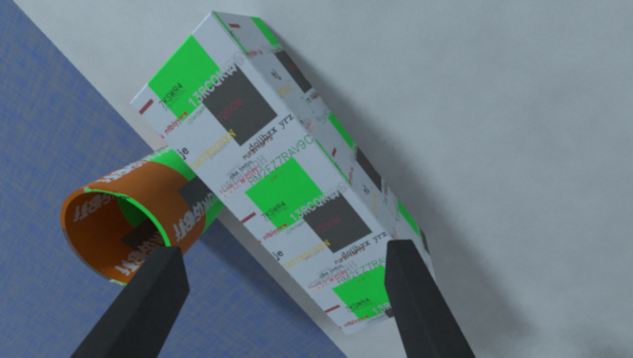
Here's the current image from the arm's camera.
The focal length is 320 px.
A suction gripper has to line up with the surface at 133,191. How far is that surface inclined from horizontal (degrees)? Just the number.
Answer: 89
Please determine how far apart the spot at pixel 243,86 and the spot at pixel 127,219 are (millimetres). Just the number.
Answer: 138
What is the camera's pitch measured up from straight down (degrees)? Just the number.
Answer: 26
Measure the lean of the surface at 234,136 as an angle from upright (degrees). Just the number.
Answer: 90
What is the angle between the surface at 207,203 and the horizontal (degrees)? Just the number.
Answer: 89
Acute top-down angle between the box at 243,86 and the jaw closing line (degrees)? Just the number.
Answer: 52
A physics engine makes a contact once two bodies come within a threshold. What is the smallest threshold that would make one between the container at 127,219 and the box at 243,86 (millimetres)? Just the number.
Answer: 27
